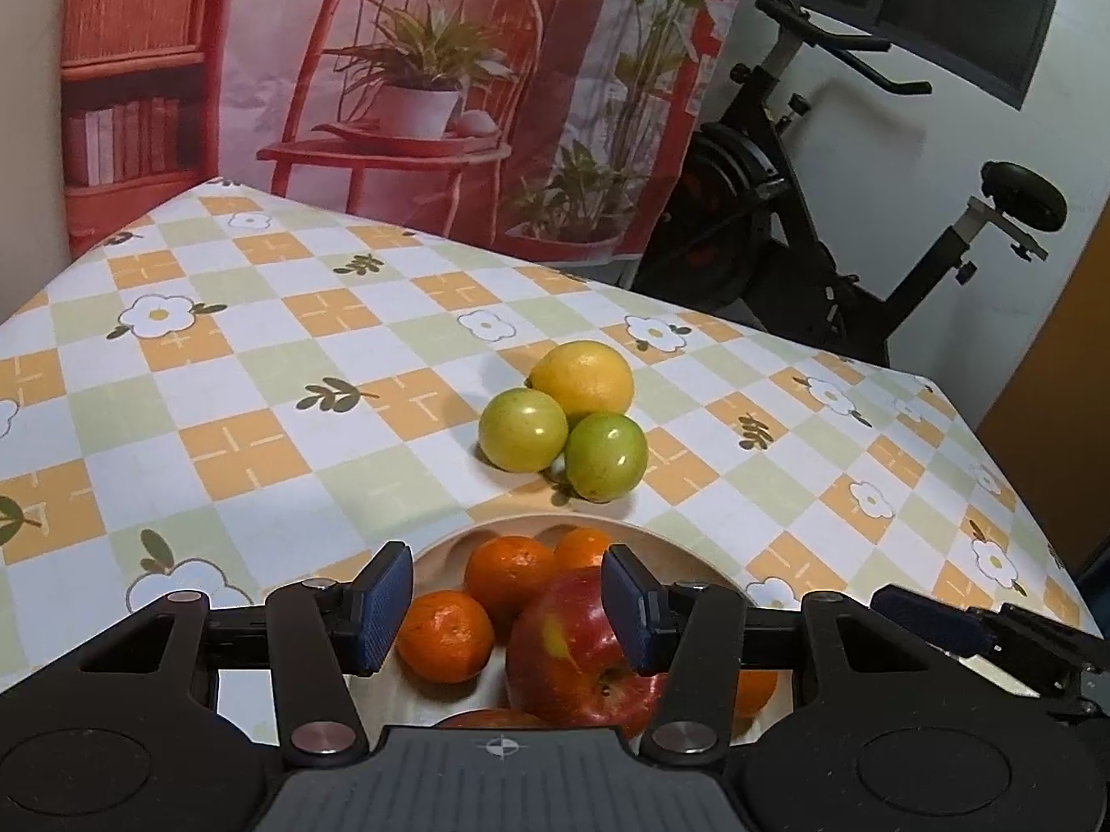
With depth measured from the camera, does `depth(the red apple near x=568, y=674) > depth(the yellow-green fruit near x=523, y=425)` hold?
no

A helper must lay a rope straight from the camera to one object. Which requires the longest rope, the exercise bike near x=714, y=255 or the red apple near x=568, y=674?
the exercise bike

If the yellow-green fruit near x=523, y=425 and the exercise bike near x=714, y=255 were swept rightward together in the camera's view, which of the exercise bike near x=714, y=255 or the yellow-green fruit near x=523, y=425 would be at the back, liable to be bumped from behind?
the yellow-green fruit

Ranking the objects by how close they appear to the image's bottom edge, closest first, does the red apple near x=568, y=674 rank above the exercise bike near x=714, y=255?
yes

